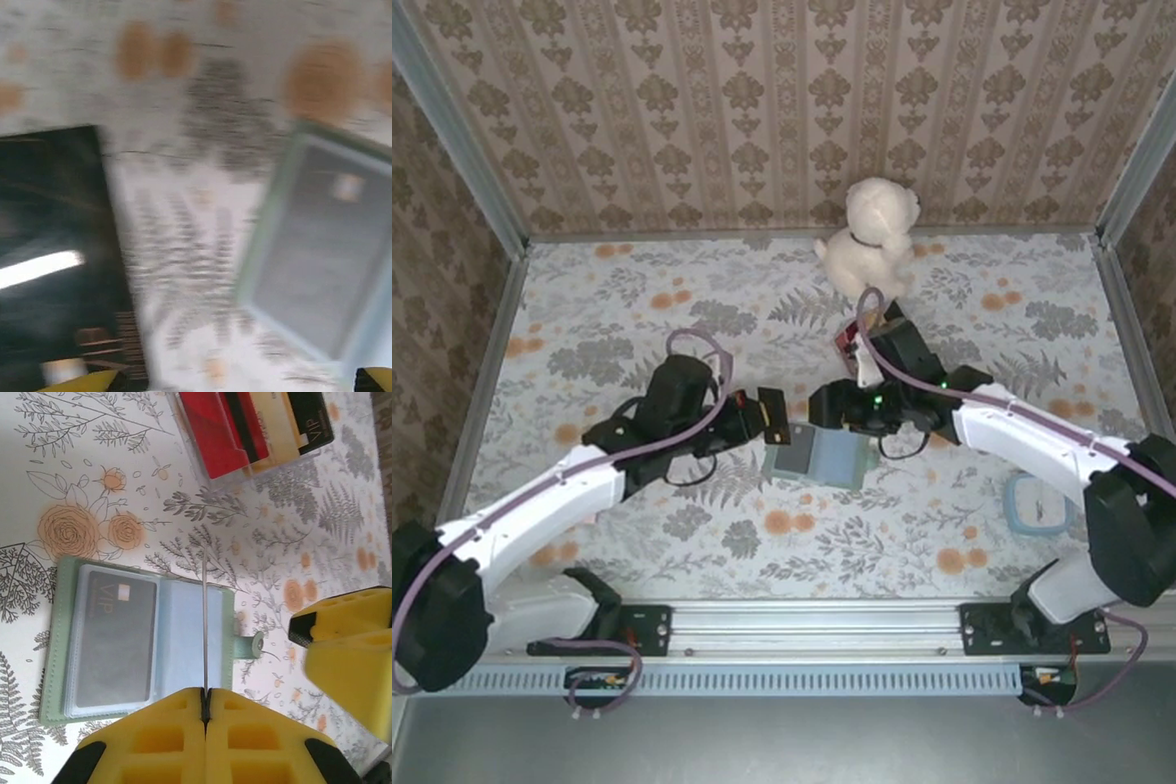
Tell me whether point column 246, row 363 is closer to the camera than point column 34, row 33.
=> Yes
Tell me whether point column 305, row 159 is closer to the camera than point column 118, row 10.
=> Yes
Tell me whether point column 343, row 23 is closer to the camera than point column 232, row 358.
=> Yes
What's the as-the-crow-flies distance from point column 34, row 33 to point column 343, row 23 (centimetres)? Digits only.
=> 29.3
